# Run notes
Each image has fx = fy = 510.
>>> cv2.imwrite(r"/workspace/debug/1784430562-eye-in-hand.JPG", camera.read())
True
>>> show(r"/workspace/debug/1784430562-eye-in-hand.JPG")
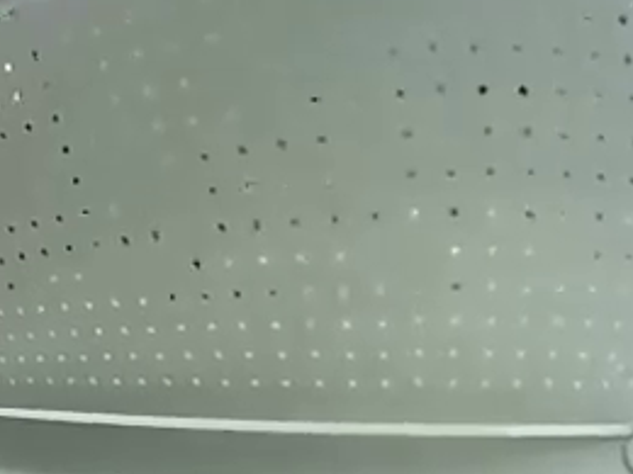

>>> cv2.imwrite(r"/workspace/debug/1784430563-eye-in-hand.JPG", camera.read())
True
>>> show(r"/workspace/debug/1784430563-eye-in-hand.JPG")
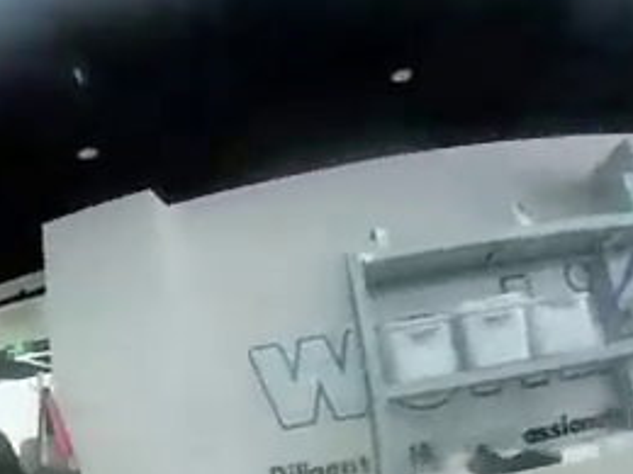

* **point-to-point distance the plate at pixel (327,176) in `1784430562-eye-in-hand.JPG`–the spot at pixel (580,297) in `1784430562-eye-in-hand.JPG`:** 19.4 centimeters
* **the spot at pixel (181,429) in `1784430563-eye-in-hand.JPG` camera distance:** 239.7 centimeters
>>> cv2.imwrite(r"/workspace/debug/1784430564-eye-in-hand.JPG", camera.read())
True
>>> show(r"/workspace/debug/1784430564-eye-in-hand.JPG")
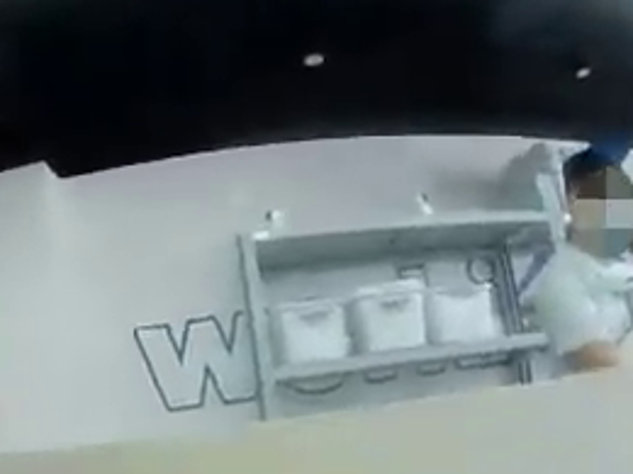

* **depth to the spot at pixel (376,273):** 272.8 centimeters
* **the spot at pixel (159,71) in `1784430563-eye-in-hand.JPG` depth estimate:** 222.7 centimeters
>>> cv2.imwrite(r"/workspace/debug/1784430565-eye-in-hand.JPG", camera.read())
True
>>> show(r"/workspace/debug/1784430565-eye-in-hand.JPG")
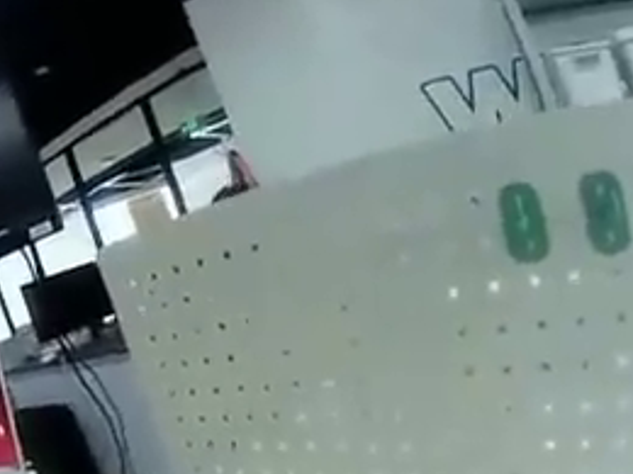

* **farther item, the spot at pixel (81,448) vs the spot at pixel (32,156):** the spot at pixel (81,448)
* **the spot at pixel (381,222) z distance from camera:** 32.0 centimeters
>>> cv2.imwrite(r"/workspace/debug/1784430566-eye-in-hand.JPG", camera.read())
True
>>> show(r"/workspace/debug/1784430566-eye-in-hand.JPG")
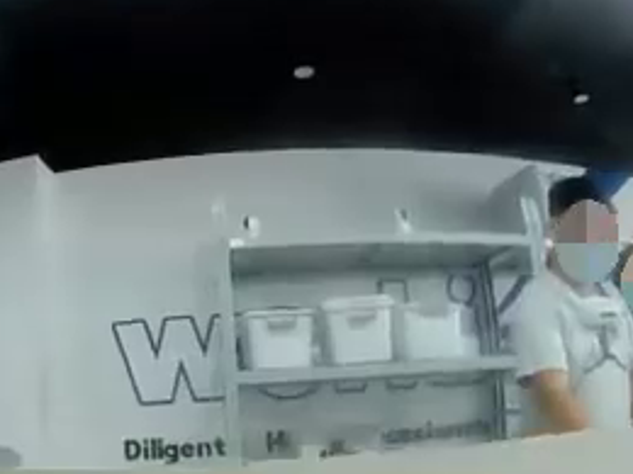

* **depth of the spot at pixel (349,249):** 236.2 centimeters
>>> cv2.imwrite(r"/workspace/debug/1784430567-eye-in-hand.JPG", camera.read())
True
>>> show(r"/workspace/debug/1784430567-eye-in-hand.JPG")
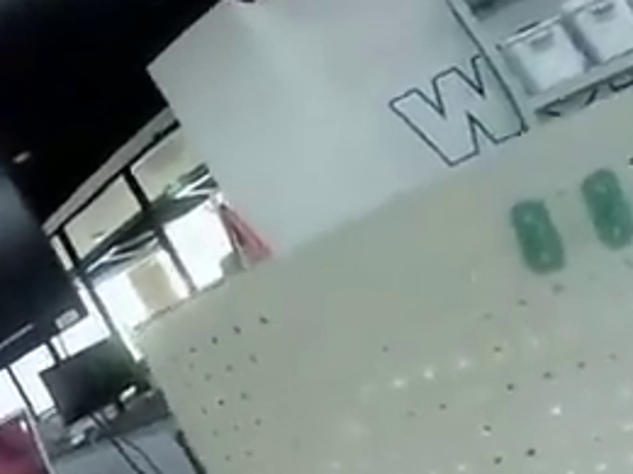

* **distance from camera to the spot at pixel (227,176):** 296.4 centimeters
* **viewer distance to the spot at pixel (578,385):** 30.0 centimeters
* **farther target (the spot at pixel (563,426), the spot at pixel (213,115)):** the spot at pixel (213,115)
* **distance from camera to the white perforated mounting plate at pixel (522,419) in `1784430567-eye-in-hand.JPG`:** 31.8 centimeters
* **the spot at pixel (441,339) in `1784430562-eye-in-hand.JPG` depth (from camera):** 35.9 centimeters
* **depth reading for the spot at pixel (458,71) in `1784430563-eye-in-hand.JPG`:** 260.5 centimeters
